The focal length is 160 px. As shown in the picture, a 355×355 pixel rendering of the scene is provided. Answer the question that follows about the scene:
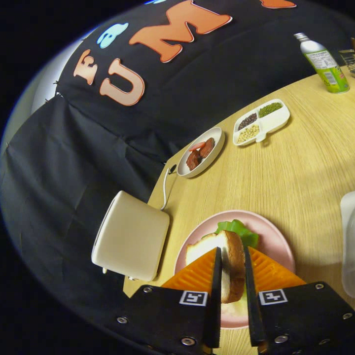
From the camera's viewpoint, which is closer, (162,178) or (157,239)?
(157,239)

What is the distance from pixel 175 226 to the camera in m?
0.394

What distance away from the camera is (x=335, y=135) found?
0.488 ft

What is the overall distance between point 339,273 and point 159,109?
0.936 m

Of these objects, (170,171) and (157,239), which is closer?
(157,239)

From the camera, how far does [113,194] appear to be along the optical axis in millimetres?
1006

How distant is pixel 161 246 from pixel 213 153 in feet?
0.976

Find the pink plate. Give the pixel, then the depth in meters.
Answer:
(279, 244), 0.133 meters

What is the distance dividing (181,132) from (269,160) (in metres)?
0.720

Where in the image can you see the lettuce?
(239, 230)

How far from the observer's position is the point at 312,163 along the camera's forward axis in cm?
16.8

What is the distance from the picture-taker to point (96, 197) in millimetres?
933

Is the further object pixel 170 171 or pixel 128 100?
pixel 128 100

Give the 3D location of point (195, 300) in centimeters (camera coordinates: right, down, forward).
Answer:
(0.2, 7.0, 5.9)

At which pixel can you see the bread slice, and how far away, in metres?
(233, 261), 0.110 metres

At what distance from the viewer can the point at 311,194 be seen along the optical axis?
5.81 inches

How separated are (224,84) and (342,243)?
0.692 meters

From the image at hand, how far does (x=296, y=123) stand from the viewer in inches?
9.46

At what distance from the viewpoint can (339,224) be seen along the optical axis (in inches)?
3.75

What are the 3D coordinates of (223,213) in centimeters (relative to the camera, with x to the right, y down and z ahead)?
(6.5, 6.1, 22.6)
